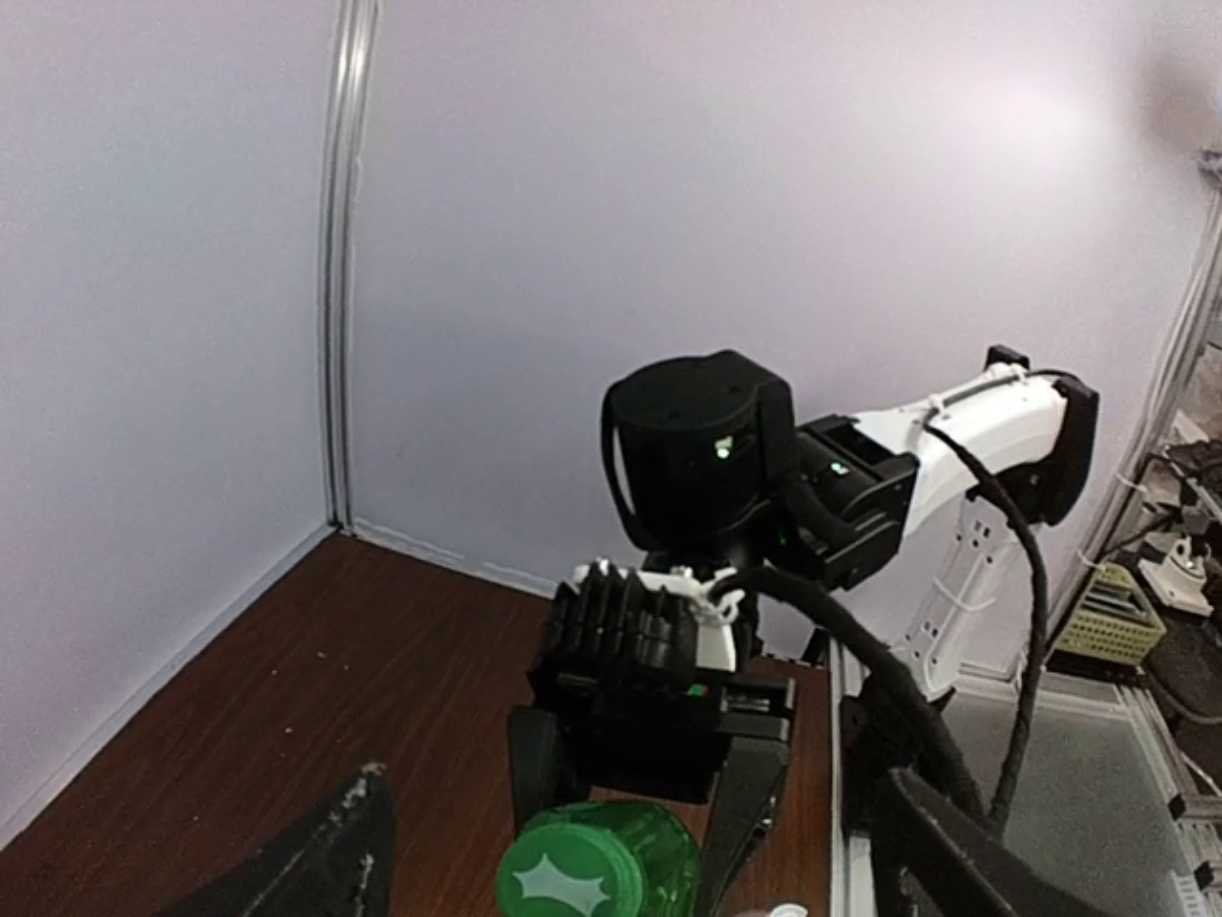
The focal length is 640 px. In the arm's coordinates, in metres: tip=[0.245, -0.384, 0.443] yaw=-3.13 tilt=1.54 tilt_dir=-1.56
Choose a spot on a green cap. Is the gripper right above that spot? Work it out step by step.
Green cap: at (600, 864)
Where the gripper would land: (609, 903)
Gap right in the picture ≈ -0.002 m
Gap up in the picture ≈ 0.009 m
Picture right, in the arm's axes = (cos(yaw), sin(yaw)) = (cos(-3.13), sin(-3.13)) = (-1.000, -0.012)
Picture up, in the arm's axes = (-sin(yaw), cos(yaw)) = (0.012, -1.000)
Move = gap right × picture right + gap up × picture up = -0.002 × (-1.000, -0.012) + 0.009 × (0.012, -1.000) = (0.002, -0.009) m
New position = tip + move = (0.245, -0.384) + (0.002, -0.009) = (0.247, -0.393) m
Distance to move = √(0.002² + (-0.009)²) = 0.009 m
Lined up (within 0.02 m)? 0.009 < 0.02, so yes
